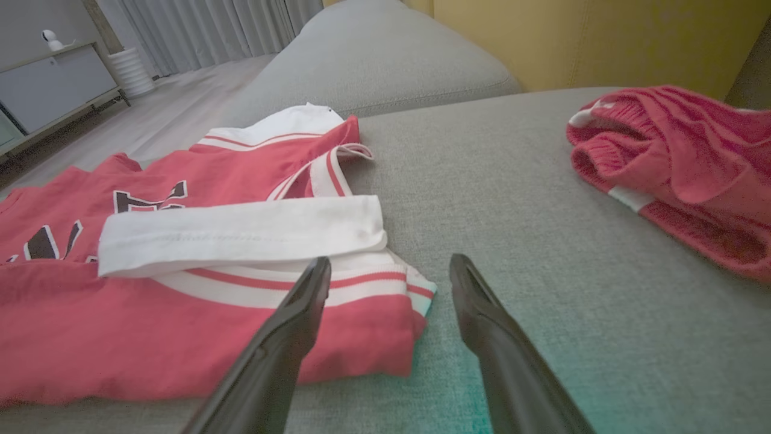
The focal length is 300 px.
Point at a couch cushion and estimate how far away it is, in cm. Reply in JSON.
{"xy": [376, 61], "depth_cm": 54.8}
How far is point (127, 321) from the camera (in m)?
0.14
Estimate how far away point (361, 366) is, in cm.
11.1
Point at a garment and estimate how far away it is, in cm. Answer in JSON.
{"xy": [673, 149], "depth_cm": 12.9}
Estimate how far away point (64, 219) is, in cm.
21.1
